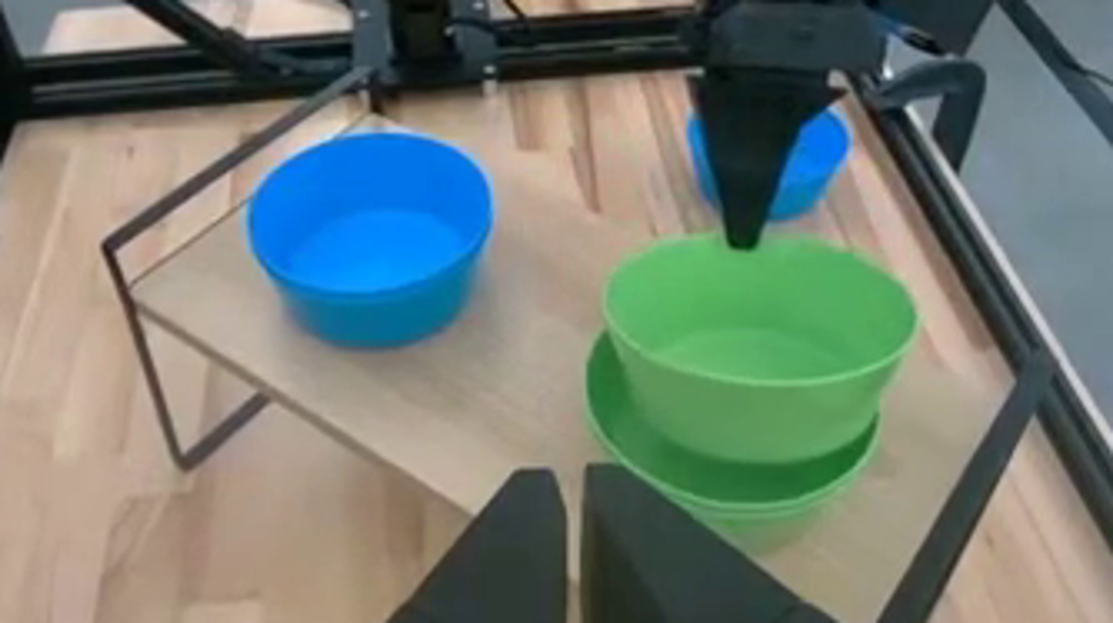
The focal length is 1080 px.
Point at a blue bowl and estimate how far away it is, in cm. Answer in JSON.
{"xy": [371, 208], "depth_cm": 58.4}
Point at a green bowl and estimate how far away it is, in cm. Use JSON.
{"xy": [764, 334], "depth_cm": 47.5}
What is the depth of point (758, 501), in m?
0.440
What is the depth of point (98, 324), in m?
0.762
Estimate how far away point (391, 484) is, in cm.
65.2
